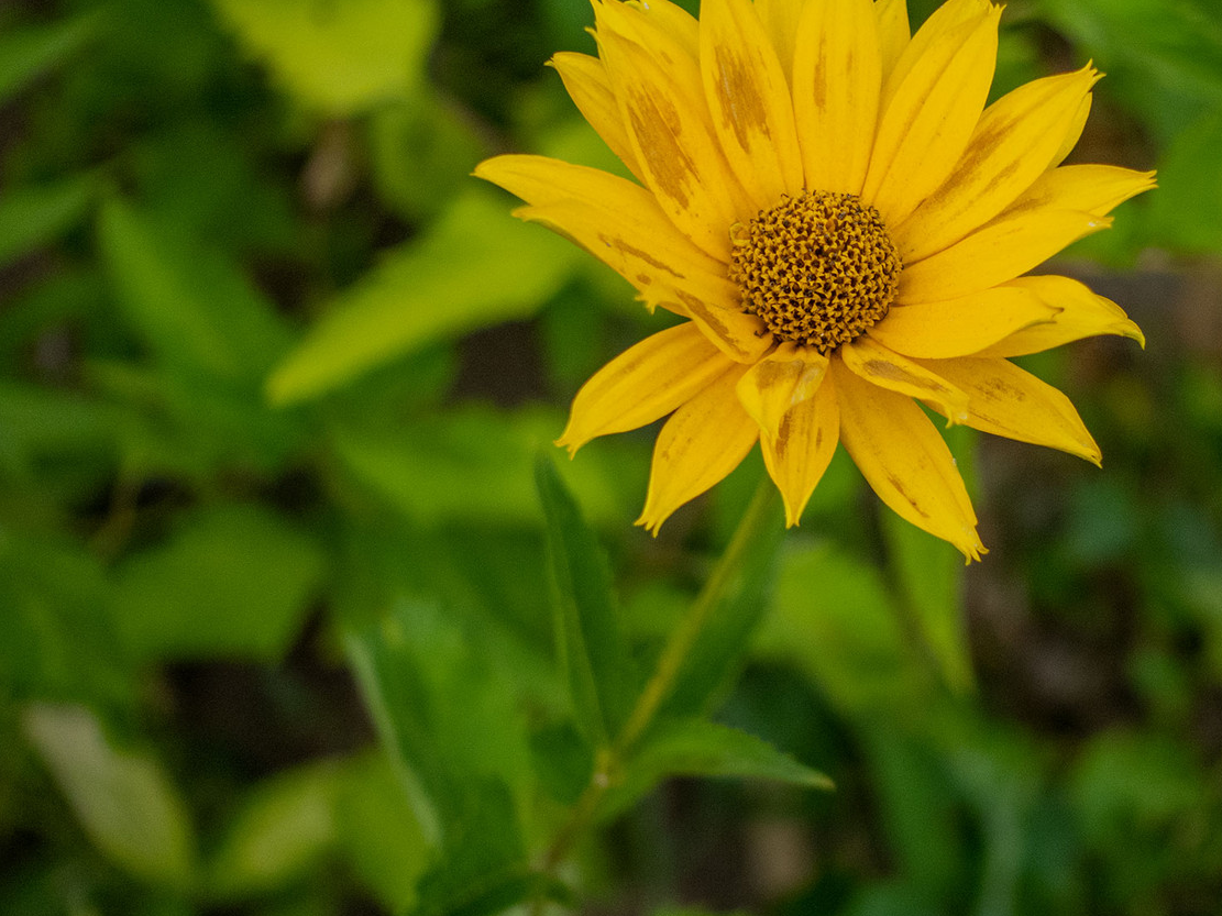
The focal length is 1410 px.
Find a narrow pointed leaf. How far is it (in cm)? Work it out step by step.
Location: (585, 617)
Endpoints: (546, 458), (609, 739)
Span in the image = sqrt((609 - 546)^2 + (739 - 458)^2) = 288 px
Physical span ≈ 3.1 cm
Depth = focal length * physical span / span in the image = 1410 * 3.1 / 288 = 15.2 cm
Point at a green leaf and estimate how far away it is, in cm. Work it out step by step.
Location: (430, 297)
Endpoints: (267, 383), (549, 233)
Span in the image = sqrt((549 - 267)^2 + (383 - 233)^2) = 319 px
Physical span ≈ 5.2 cm
Depth = focal length * physical span / span in the image = 1410 * 5.2 / 319 = 23.0 cm
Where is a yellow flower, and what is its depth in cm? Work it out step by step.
Location: (826, 232)
Endpoints: (592, 3), (1100, 461)
Span in the image = sqrt((1100 - 592)^2 + (461 - 3)^2) = 684 px
Physical span ≈ 6.7 cm
Depth = focal length * physical span / span in the image = 1410 * 6.7 / 684 = 13.8 cm
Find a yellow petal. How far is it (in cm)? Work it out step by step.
Location: (672, 129)
Endpoints: (616, 3), (725, 258)
Span in the image = sqrt((725 - 616)^2 + (258 - 3)^2) = 277 px
Physical span ≈ 2.7 cm
Depth = focal length * physical span / span in the image = 1410 * 2.7 / 277 = 13.7 cm
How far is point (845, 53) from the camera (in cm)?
13.9
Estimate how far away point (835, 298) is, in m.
0.139
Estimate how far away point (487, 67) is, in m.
0.316
